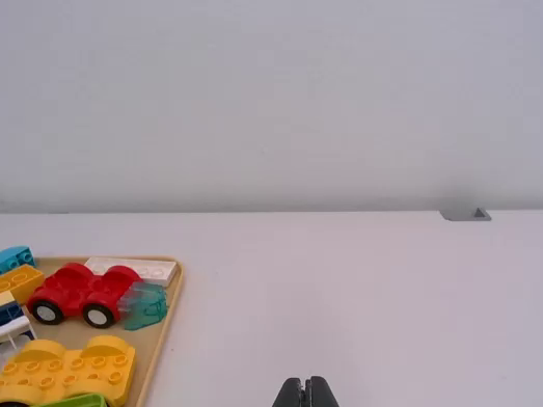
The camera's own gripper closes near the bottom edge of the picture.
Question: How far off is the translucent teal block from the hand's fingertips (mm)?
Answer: 301

